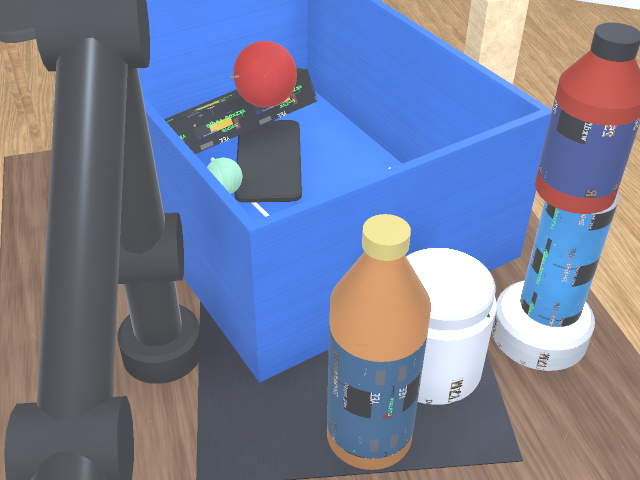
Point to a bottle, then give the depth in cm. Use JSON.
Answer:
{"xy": [592, 124], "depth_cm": 53.7}

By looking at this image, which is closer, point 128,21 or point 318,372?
point 128,21

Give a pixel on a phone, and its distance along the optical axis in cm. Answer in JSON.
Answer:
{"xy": [270, 163], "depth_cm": 88.8}

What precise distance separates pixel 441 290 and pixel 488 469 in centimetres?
14.4

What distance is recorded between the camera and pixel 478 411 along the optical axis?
0.657 m

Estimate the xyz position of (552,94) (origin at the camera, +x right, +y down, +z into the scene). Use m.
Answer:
(0.761, -0.476, 2.602)

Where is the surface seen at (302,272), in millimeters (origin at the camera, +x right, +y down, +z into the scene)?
(-14, 25, 623)

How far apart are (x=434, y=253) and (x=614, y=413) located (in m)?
0.201

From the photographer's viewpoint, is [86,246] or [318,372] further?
[318,372]

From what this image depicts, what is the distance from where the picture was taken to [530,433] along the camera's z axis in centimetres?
64.3

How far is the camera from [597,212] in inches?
23.12

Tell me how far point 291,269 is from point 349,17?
39.8 centimetres

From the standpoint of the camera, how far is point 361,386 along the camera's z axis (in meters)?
0.550

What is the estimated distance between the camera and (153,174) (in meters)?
0.552

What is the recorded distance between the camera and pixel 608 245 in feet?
6.714

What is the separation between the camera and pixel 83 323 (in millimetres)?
426

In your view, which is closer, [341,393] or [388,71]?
[341,393]

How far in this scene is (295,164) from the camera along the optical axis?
0.887m

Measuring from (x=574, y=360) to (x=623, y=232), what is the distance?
1519 mm
